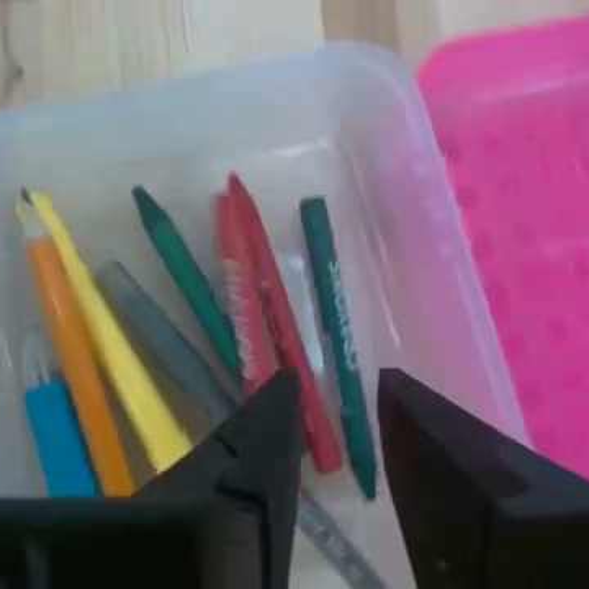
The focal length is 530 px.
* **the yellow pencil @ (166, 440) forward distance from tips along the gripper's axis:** 2 cm
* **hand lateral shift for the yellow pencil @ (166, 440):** left: 4 cm
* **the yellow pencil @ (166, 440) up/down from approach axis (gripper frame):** down: 3 cm
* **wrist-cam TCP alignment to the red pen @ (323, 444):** left: 0 cm, then down: 4 cm
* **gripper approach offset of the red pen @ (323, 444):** 3 cm
